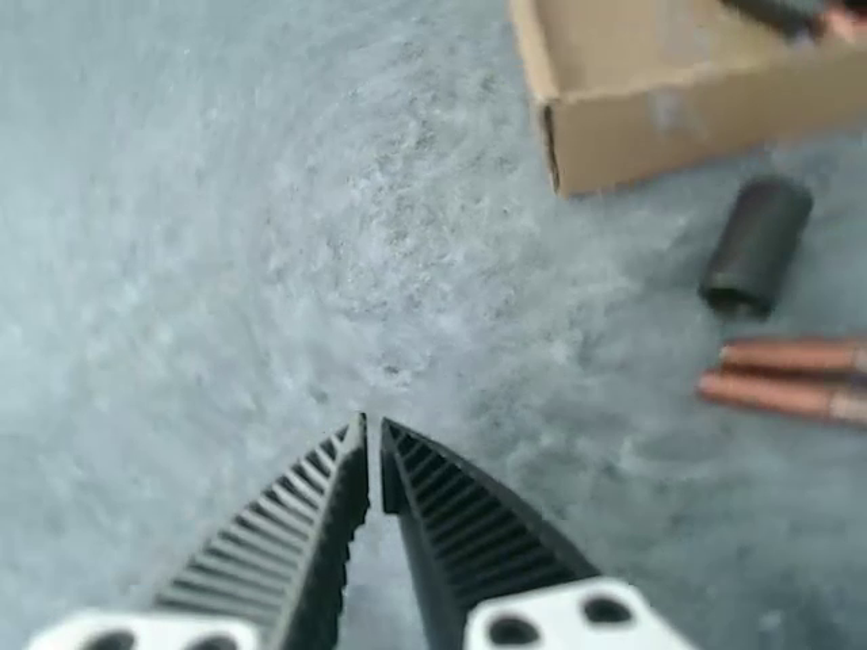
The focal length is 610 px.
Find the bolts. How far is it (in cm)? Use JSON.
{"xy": [786, 394], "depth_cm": 13.7}
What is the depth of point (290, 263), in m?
0.21
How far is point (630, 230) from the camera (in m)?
0.17
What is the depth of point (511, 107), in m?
0.20
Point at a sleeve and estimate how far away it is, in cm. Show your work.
Position in the image: (755, 247)
Edges: (728, 312), (788, 179)
Span in pixels = √((788 − 728)² + (312 − 179)²) = 146 px
Physical span ≈ 3.6 cm
Distance = focal length × physical span ÷ span in pixels = 610 × 3.6 ÷ 146 = 15.0 cm
